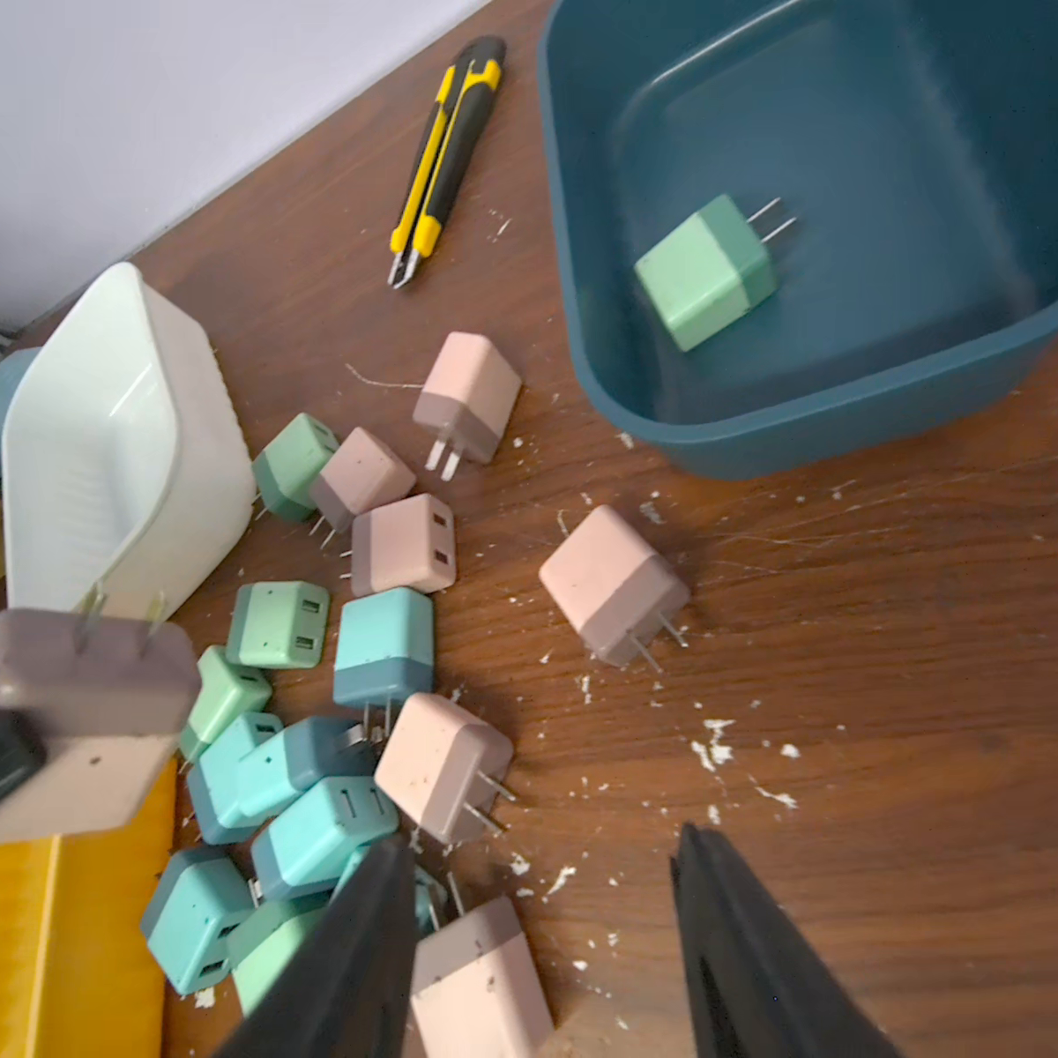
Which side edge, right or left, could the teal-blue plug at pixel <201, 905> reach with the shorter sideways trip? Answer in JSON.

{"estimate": "left"}

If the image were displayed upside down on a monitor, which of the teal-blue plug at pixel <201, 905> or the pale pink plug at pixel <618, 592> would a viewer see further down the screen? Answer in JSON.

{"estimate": "the pale pink plug"}

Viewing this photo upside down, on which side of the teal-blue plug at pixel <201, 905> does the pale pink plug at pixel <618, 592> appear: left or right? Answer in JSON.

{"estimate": "left"}

